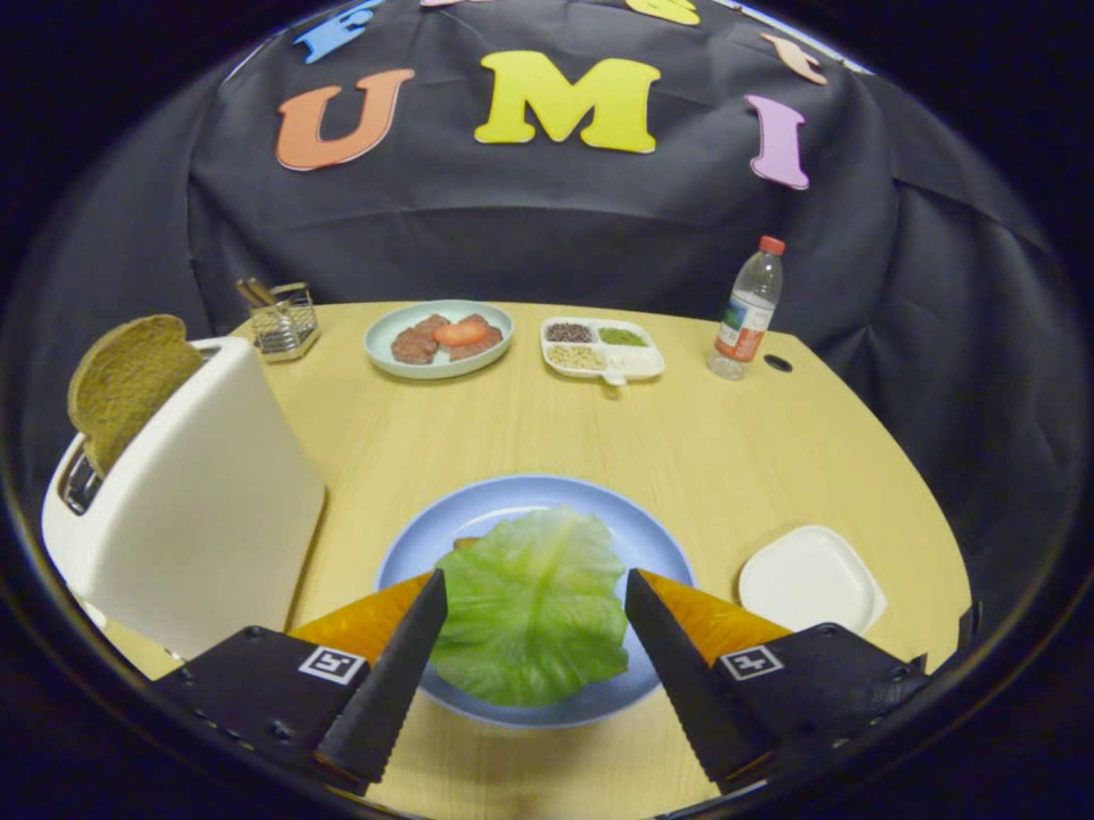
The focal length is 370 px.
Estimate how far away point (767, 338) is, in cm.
62.3
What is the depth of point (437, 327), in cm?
51.3
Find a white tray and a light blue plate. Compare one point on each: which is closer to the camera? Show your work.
White tray: pixel (630, 362), depth ≈ 46.9 cm
Light blue plate: pixel (498, 499), depth ≈ 27.1 cm
Compare the depths: 27.1 < 46.9
Answer: light blue plate
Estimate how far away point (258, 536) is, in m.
0.16
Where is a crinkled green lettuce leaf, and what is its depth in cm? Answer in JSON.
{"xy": [529, 645], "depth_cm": 16.4}
